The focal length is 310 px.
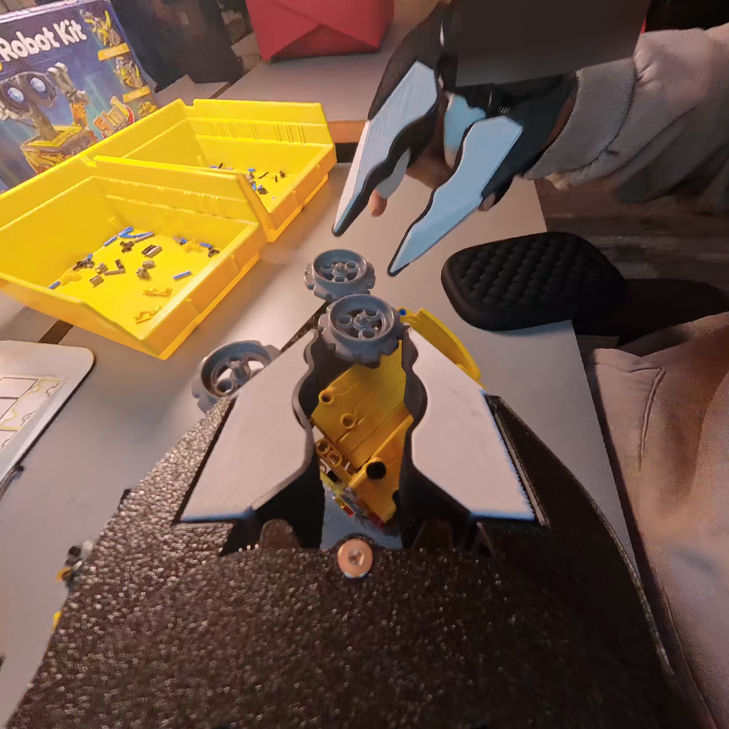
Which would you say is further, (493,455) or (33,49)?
(33,49)

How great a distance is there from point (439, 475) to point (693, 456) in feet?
0.822

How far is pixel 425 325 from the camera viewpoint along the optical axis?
18.2 centimetres

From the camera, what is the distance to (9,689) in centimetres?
19.6

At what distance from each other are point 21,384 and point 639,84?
1.995ft

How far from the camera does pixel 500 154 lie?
167 millimetres

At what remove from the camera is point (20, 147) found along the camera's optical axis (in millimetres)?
407

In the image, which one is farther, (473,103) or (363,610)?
(473,103)

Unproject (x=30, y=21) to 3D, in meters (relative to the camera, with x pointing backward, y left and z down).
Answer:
(-0.371, 0.406, -0.417)

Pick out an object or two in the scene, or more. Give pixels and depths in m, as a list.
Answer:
- kit box (59, 87): 0.411 m
- black armrest (532, 276): 0.333 m
- yellow brick-built vehicle model (363, 414): 0.149 m
- red box (315, 27): 0.699 m

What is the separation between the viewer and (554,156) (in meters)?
0.241

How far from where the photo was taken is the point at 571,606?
0.050 metres

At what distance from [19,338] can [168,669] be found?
1.731 feet

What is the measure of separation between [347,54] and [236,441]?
1034mm

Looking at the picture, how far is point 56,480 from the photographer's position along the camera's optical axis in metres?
0.271

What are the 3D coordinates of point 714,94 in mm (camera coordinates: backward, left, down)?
(-222, -254, -196)

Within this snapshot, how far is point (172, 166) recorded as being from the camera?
377mm

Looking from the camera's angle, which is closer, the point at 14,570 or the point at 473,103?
the point at 473,103
